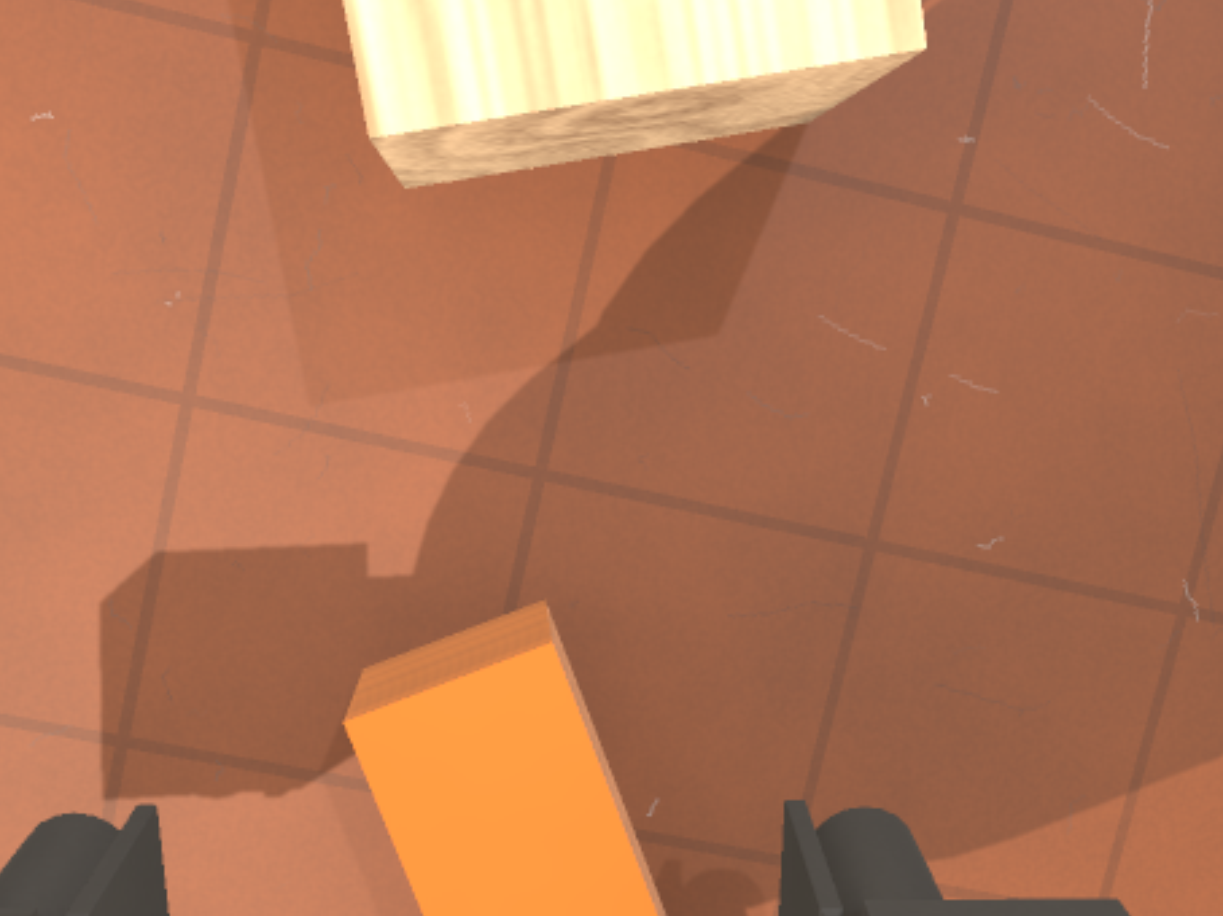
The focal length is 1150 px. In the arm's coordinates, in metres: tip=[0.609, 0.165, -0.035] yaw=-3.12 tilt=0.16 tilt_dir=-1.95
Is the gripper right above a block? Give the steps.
Block: pixel (510, 804)
Going straight down, the gripper lands at: (475, 847)
Error right in the picture ≈ 0.003 m
Error up in the picture ≈ 0.004 m
Picture right, in the arm's axes = (cos(yaw), sin(yaw)) = (cos(-3.12), sin(-3.12)) = (-1.000, -0.022)
Picture up, in the arm's axes = (-sin(yaw), cos(yaw)) = (0.022, -1.000)
Move = error right × picture right + error up × picture up = 0.003 × (-1.000, -0.022) + 0.004 × (0.022, -1.000) = (-0.003, -0.004) m
Goal = tip + move = (0.609, 0.165) + (-0.003, -0.004) = (0.606, 0.161) m
Distance to move = √((-0.003)² + (-0.004)²) = 0.005 m
Lined up (within 0.02 m)? 0.005 < 0.02, so yes
